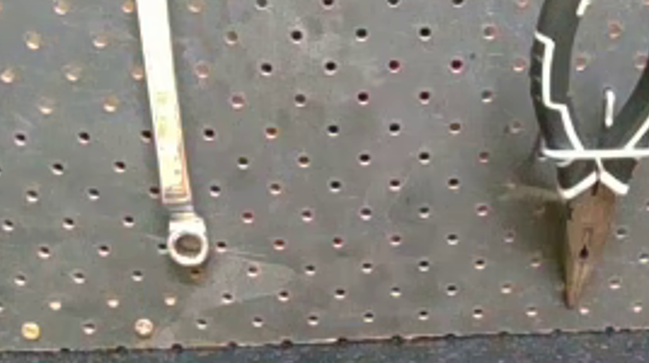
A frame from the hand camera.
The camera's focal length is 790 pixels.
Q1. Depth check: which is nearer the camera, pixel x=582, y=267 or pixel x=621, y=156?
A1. Pixel x=621, y=156

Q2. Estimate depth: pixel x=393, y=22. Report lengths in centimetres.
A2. Roughly 31.9 centimeters

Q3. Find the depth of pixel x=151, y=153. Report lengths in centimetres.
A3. Roughly 34.1 centimeters

